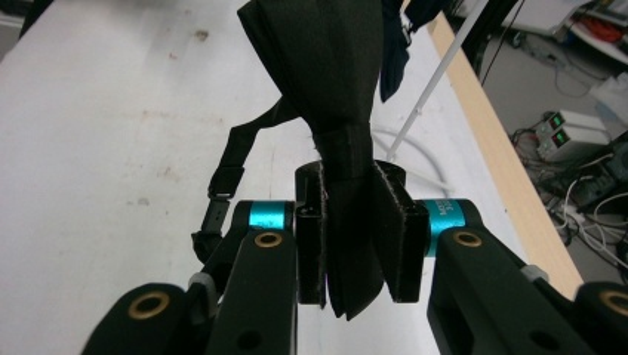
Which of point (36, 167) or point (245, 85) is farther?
point (245, 85)

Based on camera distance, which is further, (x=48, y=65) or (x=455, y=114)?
(x=455, y=114)

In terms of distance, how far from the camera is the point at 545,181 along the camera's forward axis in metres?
1.369

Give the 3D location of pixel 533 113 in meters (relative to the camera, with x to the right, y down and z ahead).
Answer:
(1.215, -0.353, 1.766)

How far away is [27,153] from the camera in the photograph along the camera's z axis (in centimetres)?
25.8

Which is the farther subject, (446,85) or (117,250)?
(446,85)

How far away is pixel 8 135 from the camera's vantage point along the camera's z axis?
0.864ft

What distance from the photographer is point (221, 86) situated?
348 mm

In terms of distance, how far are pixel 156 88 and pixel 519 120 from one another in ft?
6.111

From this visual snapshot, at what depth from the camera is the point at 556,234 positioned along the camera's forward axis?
352mm

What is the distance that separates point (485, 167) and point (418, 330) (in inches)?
8.19

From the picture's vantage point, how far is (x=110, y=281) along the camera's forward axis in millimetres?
216

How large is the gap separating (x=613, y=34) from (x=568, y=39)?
0.824 feet

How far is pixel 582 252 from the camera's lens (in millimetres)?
1179

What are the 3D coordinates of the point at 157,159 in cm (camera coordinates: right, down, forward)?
(-13.6, -1.6, 27.9)

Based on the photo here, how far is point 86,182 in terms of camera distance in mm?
253

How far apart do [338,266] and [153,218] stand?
0.663 feet

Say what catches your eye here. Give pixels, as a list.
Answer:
- black bow tie (333, 73)
